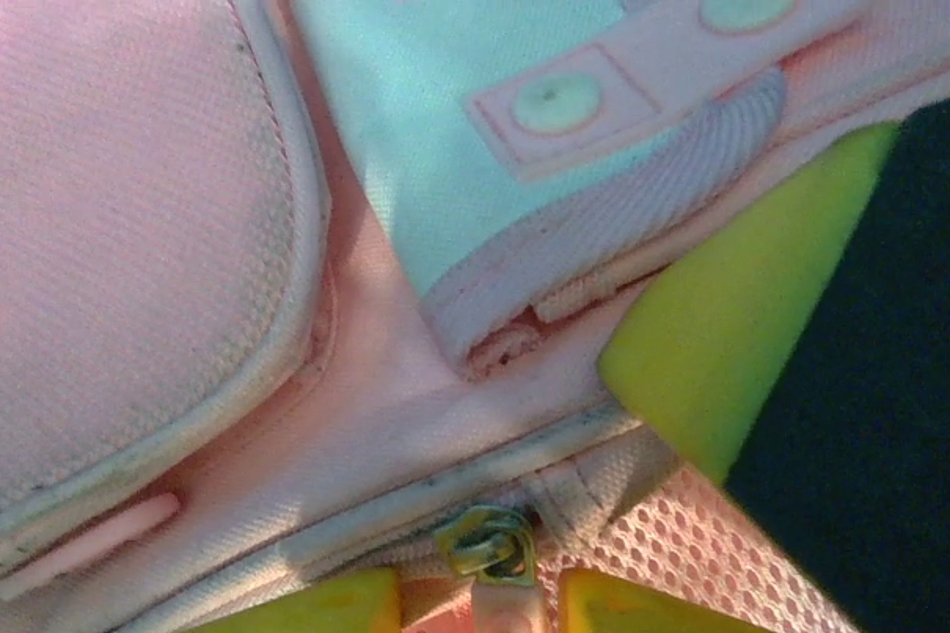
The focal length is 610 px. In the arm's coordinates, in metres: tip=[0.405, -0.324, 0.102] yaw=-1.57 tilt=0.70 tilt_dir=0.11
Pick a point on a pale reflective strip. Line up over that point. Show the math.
Pale reflective strip: at (440, 126)
Going straight down, the gripper lands at: (477, 600)
Error right in the picture ~ -0.006 m
Error up in the picture ~ 0.076 m
Picture right, in the arm's axes = (cos(yaw), sin(yaw)) = (cos(-1.57), sin(-1.57)) = (0.001, -1.000)
Picture up, in the arm's axes = (-sin(yaw), cos(yaw)) = (1.000, 0.001)
Move = error right * picture right + error up * picture up = -0.006 * (0.001, -1.000) + 0.076 * (1.000, 0.001) = (0.076, 0.006) m
New position = tip + move = (0.405, -0.324) + (0.076, 0.006) = (0.481, -0.318) m
Distance to move = sqrt(0.076**2 + 0.006**2) = 0.076 m
Lined up before the move (within 0.02 m)? 0.076 >= 0.02, so no
